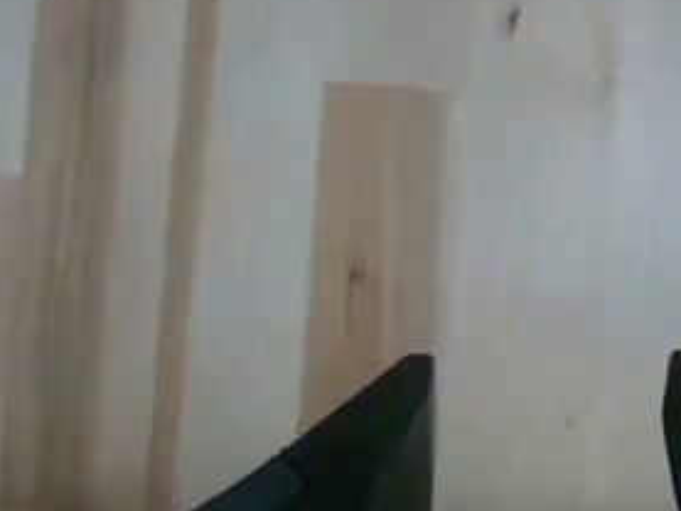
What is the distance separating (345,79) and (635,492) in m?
0.158

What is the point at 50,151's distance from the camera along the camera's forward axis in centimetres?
25.7

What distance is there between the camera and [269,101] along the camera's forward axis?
0.823 ft

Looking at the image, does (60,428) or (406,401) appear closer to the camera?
(406,401)

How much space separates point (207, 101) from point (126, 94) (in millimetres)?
24

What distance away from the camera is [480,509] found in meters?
0.245

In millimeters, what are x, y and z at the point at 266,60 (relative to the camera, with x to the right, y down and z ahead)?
(-21, -59, 251)

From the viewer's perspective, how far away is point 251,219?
251mm

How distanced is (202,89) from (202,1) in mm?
27

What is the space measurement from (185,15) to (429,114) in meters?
0.079

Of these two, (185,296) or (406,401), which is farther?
(185,296)

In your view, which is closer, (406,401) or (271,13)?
(406,401)

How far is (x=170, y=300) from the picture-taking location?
254 millimetres

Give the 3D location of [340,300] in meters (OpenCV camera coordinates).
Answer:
(0.001, 0.014, 0.249)

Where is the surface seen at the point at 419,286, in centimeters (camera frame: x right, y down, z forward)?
(2.5, 1.0, 24.7)

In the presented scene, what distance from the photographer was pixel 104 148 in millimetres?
255

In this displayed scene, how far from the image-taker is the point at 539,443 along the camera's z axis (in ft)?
0.800

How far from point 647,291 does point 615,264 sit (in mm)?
13

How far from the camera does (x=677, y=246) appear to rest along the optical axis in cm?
24.0

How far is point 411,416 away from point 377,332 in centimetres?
16.4

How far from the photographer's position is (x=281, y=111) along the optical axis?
25.1cm
